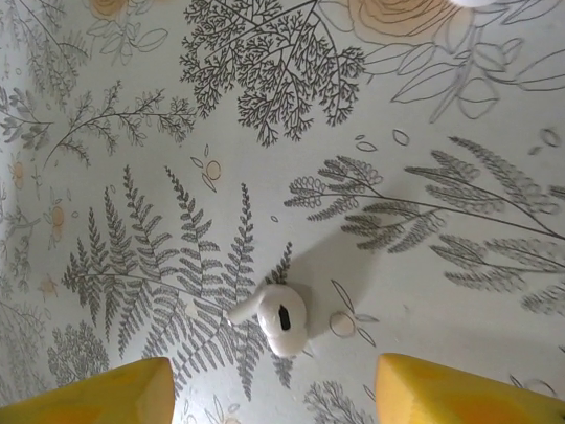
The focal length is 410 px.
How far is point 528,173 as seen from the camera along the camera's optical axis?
0.317ft

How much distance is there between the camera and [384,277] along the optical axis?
0.12 metres

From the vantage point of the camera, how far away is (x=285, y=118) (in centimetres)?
13.6

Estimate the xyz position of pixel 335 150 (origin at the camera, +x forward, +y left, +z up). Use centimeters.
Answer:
(12.6, -1.6, 1.9)

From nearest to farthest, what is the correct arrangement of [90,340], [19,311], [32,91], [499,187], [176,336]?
[499,187], [176,336], [90,340], [32,91], [19,311]

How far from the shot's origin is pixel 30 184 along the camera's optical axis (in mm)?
247

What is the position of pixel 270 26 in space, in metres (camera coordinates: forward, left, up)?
(0.138, 0.004, 0.062)

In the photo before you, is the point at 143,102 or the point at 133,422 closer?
the point at 133,422

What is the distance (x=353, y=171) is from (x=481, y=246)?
4.0cm

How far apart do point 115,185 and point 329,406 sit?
137mm

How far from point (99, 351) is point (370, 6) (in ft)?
0.65

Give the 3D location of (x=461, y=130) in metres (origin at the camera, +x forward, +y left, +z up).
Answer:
(0.105, -0.045, 0.021)

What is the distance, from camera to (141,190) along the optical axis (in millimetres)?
182

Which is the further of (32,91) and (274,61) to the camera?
(32,91)

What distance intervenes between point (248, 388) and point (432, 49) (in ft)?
0.41

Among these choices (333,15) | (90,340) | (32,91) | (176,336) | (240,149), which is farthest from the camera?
(32,91)

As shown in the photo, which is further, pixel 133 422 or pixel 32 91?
pixel 32 91

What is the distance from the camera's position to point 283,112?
136 mm

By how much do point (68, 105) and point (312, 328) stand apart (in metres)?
0.18

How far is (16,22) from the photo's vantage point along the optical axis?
252 millimetres

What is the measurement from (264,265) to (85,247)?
4.70 inches

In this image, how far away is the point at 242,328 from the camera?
0.15 m

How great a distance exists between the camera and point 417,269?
11.2 centimetres
